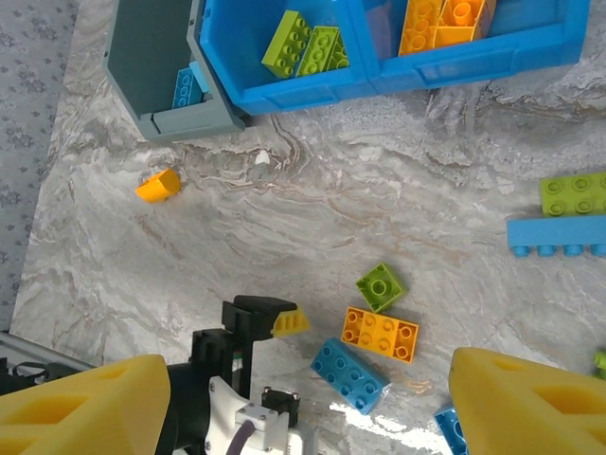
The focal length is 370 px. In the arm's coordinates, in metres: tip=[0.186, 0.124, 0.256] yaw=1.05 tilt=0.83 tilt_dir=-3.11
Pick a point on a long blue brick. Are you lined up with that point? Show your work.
Long blue brick: at (557, 234)
Going straight down, the gripper lands at: (459, 331)
Offset right in the picture ~ 0.075 m
Offset up in the picture ~ 0.065 m
Picture right, in the arm's axes = (cos(yaw), sin(yaw)) = (cos(1.05), sin(1.05)) = (0.498, 0.867)
Picture up, in the arm's axes = (-sin(yaw), cos(yaw)) = (-0.867, 0.498)
Move = offset right * picture right + offset up * picture up = 0.075 * (0.498, 0.867) + 0.065 * (-0.867, 0.498) = (-0.019, 0.097) m
Goal = tip + move = (0.186, 0.124) + (-0.019, 0.097) = (0.167, 0.221) m
Length of the move = sqrt((-0.019)**2 + 0.097**2) = 0.099 m
Lined up (within 0.02 m)? 0.099 >= 0.02, so no
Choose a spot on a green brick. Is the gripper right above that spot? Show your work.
Green brick: at (574, 193)
Going straight down, the gripper lands at: (459, 331)
Offset right in the picture ~ 0.090 m
Offset up in the picture ~ 0.094 m
Picture right, in the arm's axes = (cos(yaw), sin(yaw)) = (cos(1.05), sin(1.05)) = (0.498, 0.867)
Picture up, in the arm's axes = (-sin(yaw), cos(yaw)) = (-0.867, 0.498)
Move = offset right * picture right + offset up * picture up = 0.090 * (0.498, 0.867) + 0.094 * (-0.867, 0.498) = (-0.037, 0.125) m
Goal = tip + move = (0.186, 0.124) + (-0.037, 0.125) = (0.149, 0.249) m
Length of the move = sqrt((-0.037)**2 + 0.125**2) = 0.130 m
Lined up (within 0.02 m)? 0.130 >= 0.02, so no
